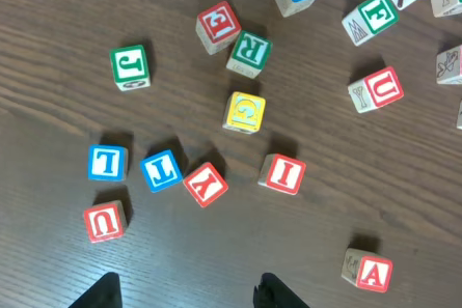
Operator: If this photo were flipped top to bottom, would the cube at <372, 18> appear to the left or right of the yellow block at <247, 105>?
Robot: Right.
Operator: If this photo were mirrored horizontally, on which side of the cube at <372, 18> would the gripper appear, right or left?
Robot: Right.
